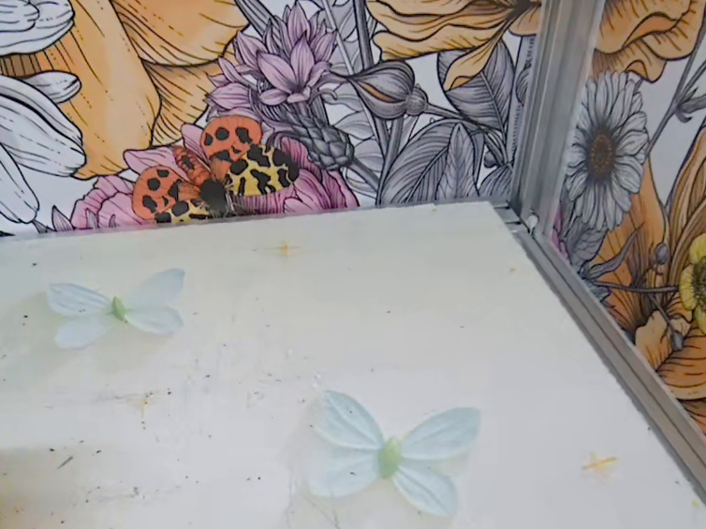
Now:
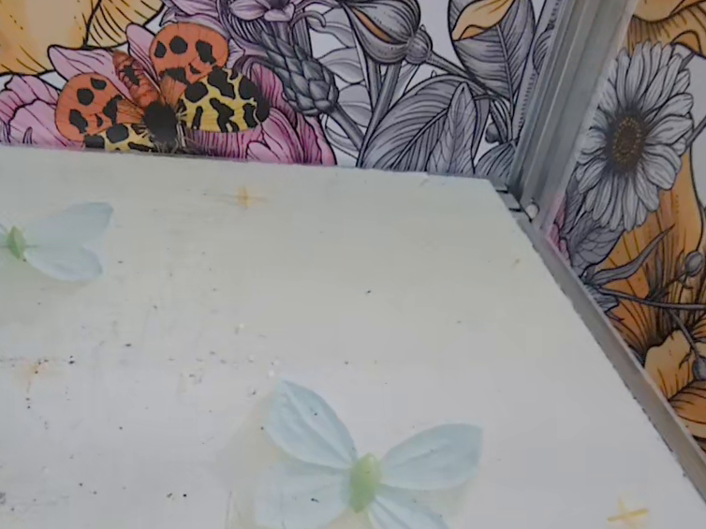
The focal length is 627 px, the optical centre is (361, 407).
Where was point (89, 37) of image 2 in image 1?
[153, 139]
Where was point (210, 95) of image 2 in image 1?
[250, 167]
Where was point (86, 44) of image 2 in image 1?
[151, 145]
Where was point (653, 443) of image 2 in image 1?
[624, 406]
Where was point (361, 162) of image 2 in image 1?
[379, 201]
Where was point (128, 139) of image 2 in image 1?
[189, 212]
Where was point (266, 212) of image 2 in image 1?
[303, 256]
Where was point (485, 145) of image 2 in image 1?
[485, 170]
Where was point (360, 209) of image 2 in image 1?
[378, 244]
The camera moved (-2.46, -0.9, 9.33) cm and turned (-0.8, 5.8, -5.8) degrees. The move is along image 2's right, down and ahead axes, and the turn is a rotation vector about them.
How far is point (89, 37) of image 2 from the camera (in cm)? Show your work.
In image 1: (153, 139)
Lens distortion: small, but non-square pixels can throw off triangulation
Depth ≈ 43.3 cm
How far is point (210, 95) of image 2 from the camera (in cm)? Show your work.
In image 1: (250, 167)
Lens distortion: small, but non-square pixels can throw off triangulation
Depth ≈ 47.5 cm
